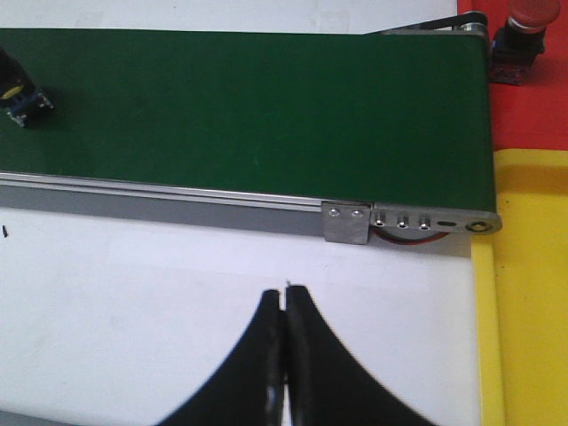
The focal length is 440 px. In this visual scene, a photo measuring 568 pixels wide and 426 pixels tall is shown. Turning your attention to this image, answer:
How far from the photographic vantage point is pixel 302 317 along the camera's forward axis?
9.4 cm

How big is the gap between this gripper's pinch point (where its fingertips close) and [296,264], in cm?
23.3

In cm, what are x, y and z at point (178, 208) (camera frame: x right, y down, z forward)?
(-9.0, 0.5, 38.4)

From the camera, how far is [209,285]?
1.146 ft

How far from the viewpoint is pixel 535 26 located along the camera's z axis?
0.337m

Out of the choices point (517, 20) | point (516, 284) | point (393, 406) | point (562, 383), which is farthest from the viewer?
point (517, 20)

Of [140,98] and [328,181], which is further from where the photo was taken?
[140,98]

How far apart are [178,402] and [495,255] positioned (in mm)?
256

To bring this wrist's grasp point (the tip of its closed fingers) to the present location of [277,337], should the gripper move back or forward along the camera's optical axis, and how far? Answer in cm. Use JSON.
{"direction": "back", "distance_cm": 2.9}

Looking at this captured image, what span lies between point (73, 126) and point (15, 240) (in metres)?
0.126

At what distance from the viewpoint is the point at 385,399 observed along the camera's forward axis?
66mm

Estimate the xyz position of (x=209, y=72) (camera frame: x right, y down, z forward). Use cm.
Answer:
(-5.8, -10.5, 35.5)

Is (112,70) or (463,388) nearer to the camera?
(463,388)

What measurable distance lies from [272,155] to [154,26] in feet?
0.901

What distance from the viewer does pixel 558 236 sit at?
33.1cm

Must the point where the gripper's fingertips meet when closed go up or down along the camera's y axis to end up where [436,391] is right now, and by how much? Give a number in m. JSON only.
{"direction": "down", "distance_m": 0.095}

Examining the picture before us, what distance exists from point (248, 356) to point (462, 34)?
336 millimetres

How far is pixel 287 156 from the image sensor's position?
12.27 inches

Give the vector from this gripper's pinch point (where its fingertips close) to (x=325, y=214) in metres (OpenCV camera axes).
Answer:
(0.028, -0.024, 0.188)

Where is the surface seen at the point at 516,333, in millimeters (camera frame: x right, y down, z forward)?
(163, 90, 304)

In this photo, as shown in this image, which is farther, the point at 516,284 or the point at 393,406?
the point at 516,284

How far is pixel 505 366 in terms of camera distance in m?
0.296

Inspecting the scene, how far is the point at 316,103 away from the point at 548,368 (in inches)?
9.50

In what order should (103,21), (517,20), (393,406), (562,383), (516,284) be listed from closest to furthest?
1. (393,406)
2. (562,383)
3. (516,284)
4. (517,20)
5. (103,21)

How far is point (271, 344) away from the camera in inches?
3.32

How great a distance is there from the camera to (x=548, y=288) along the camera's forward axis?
315mm

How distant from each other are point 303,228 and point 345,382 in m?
0.291
